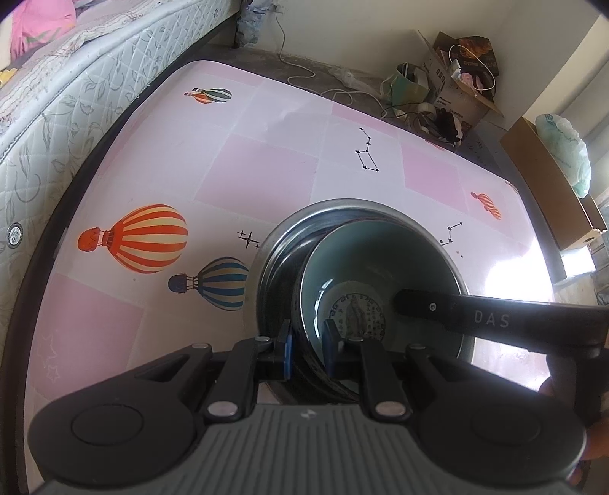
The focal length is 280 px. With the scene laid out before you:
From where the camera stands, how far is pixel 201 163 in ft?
0.801

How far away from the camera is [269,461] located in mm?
44

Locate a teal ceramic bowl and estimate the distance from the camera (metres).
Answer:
(381, 274), 0.196 metres

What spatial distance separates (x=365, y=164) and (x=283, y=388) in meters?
0.255

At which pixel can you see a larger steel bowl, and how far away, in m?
(301, 225), 0.179 m

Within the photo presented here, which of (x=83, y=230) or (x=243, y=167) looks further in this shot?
(x=243, y=167)

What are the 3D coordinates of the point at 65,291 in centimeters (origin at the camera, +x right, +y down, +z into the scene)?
(-18.6, 2.4, 16.0)

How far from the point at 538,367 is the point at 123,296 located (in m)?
0.441

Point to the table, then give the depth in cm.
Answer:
(247, 168), 25.7 cm

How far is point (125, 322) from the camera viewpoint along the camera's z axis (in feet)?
0.552

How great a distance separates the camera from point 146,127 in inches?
9.67

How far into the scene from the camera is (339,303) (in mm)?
191

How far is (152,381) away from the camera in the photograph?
2.58 inches

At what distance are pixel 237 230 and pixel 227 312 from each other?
0.069 m

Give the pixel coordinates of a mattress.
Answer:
(57, 114)

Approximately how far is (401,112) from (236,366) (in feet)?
4.849

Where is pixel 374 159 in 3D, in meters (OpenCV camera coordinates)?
(0.080, -0.119, 0.315)

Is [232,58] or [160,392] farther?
[232,58]

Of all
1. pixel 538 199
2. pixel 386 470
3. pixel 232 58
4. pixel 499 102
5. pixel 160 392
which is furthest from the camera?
pixel 232 58

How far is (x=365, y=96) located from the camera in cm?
127.7

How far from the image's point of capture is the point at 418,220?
0.287m
